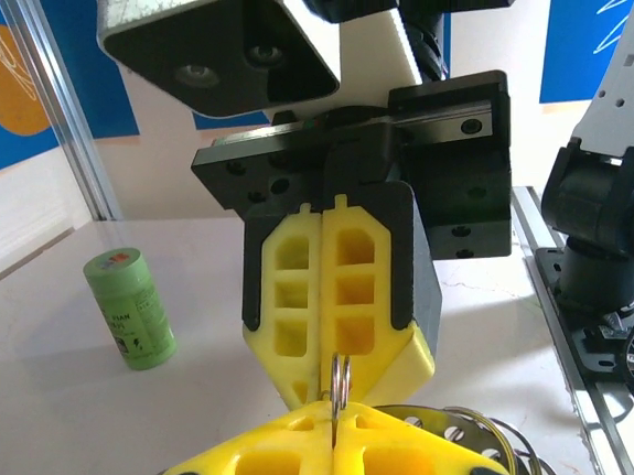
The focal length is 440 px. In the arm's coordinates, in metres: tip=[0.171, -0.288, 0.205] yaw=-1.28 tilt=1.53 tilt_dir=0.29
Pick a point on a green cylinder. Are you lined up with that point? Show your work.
Green cylinder: pixel (118, 274)
Where the gripper would land if it went straight down: below the image
Error right in the image ≈ -0.191 m
Error up in the image ≈ 0.247 m
Image right, in the arm's axes = (cos(yaw), sin(yaw)) = (cos(-1.28), sin(-1.28)) = (0.287, -0.958)
Image up, in the arm's axes = (-sin(yaw), cos(yaw)) = (0.958, 0.287)
Move = error right × image right + error up × image up = -0.191 × (0.287, -0.958) + 0.247 × (0.958, 0.287) = (0.182, 0.254) m
New position = tip + move = (0.171, -0.288) + (0.182, 0.254) = (0.353, -0.034) m
Distance to move = √(0.182² + 0.254²) = 0.312 m
Lined up (within 0.02 m)? 0.312 ≥ 0.02, so no
